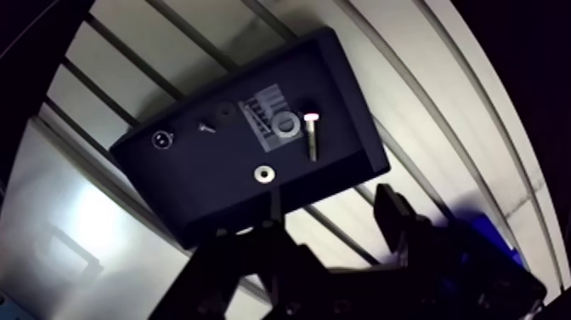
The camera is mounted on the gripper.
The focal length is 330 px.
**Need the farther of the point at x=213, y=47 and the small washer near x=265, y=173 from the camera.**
the small washer near x=265, y=173

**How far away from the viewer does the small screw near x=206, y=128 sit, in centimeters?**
26.5 centimeters

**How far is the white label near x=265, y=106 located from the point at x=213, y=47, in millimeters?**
65 millimeters

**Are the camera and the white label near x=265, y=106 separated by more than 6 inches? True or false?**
true

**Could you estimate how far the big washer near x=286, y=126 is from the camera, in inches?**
10.6 inches

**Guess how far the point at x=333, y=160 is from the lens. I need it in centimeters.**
28.3 centimeters

